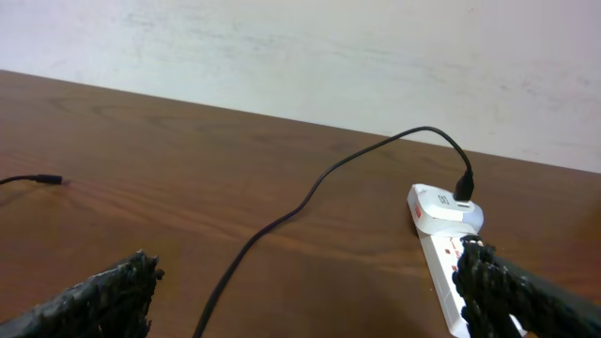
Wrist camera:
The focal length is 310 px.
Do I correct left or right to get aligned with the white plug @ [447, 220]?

Going by the photo, right.

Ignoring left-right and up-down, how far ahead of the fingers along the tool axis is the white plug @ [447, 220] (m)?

Roughly 0.194 m ahead of the tips.

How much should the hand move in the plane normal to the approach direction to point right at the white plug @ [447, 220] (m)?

Move the gripper 0.154 m to the right and 0.110 m down.

